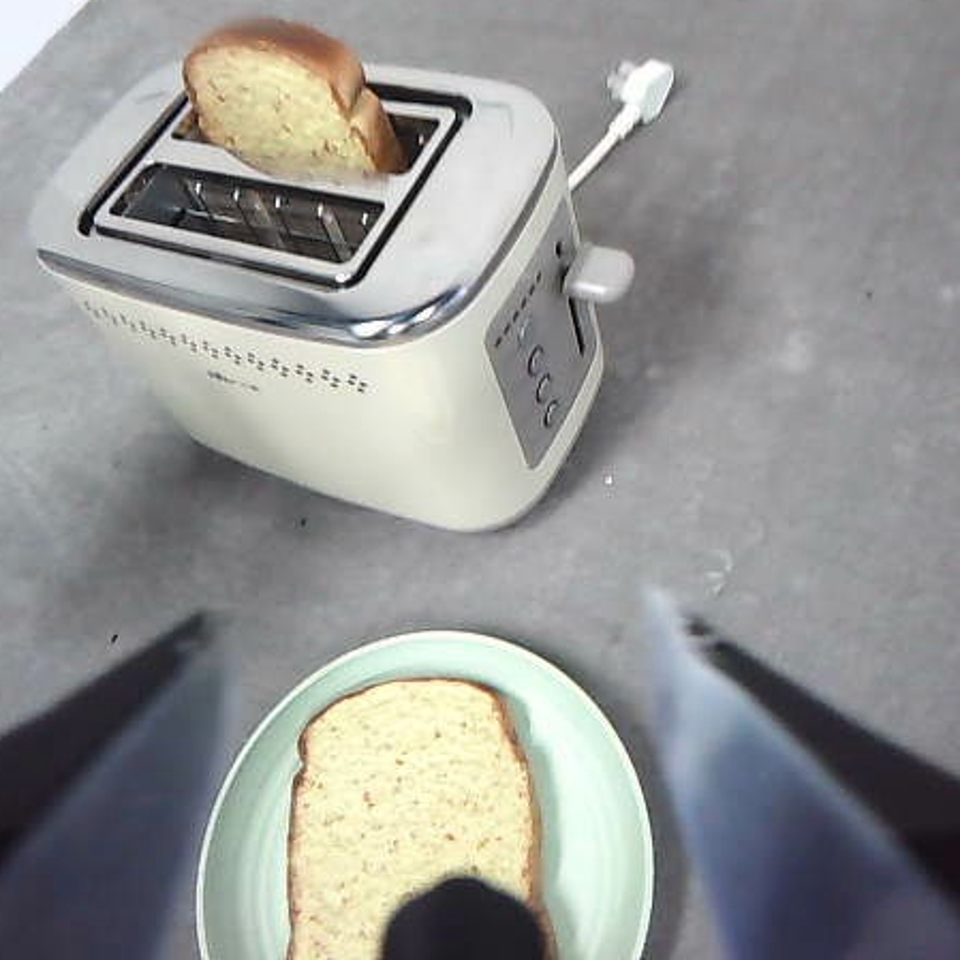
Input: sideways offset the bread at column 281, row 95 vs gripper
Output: My estimate is 7.5 cm to the left.
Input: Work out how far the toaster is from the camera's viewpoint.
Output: I'd say 37.9 cm.
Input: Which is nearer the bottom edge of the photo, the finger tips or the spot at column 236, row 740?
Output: The spot at column 236, row 740 is closer to the bottom edge than the finger tips.
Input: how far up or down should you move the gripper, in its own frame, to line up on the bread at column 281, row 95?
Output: That's 6.1 cm up, gripper frame.
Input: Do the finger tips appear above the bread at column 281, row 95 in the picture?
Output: No.
